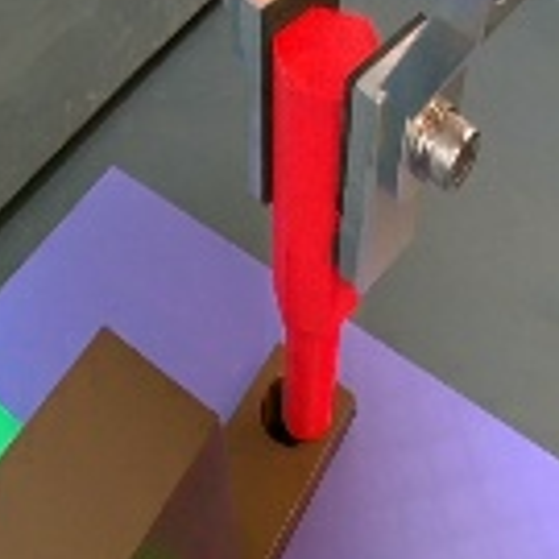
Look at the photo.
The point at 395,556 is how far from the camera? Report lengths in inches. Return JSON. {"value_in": 7.4}
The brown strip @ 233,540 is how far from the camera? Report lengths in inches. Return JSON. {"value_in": 6.0}
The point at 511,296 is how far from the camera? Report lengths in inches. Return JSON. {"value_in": 12.0}
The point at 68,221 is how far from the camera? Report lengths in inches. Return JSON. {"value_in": 10.3}
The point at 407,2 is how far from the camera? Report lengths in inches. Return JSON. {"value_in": 17.0}
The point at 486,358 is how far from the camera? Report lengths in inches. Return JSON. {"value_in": 11.3}
